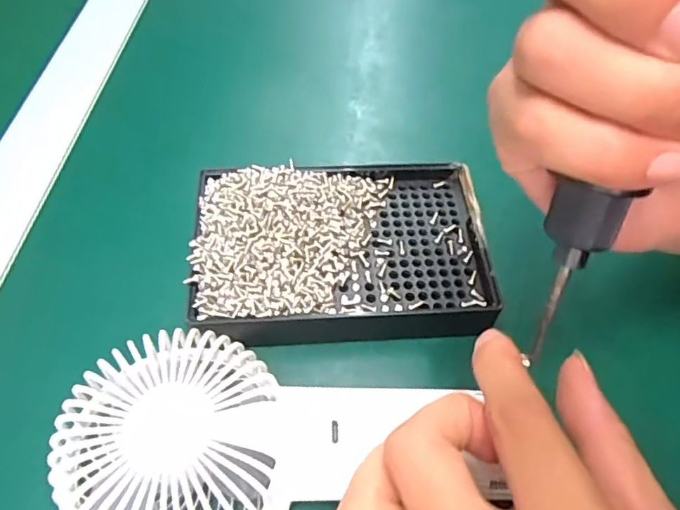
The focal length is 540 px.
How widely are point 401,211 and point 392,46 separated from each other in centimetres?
16.0

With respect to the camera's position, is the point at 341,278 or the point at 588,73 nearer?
the point at 588,73

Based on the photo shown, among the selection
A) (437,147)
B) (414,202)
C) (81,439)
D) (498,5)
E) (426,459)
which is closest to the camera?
(426,459)

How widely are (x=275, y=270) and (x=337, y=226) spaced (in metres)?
0.04

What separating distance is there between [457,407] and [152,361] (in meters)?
0.11

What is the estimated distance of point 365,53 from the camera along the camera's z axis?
376 mm

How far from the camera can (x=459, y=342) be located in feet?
0.84

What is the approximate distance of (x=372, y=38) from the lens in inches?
15.16

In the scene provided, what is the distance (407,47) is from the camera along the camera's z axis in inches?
15.01

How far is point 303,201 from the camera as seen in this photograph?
266mm

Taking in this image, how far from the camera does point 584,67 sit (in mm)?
131

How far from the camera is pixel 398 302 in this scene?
24.8 cm

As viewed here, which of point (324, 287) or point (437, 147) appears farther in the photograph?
point (437, 147)

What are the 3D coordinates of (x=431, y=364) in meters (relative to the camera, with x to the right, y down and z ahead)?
(0.042, 0.051, 0.251)

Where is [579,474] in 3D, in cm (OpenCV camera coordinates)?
(6.1, 5.6, 13.9)

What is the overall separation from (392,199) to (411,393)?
0.11 meters

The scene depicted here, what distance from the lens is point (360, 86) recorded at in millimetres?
355

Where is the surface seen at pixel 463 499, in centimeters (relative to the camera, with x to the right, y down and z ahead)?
(3.2, 6.4, 14.3)

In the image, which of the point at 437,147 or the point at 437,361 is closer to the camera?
the point at 437,361

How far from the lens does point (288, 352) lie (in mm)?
246

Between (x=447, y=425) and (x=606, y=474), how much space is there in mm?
53

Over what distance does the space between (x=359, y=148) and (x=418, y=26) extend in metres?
0.14

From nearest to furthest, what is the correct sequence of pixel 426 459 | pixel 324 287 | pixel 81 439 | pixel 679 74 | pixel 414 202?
1. pixel 679 74
2. pixel 426 459
3. pixel 81 439
4. pixel 324 287
5. pixel 414 202
